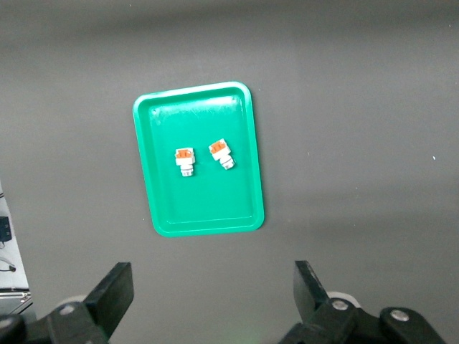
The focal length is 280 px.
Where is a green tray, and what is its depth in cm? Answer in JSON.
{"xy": [217, 201], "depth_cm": 65.8}
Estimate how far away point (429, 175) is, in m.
0.594
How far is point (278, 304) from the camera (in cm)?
69.2
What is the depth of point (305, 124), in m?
0.605
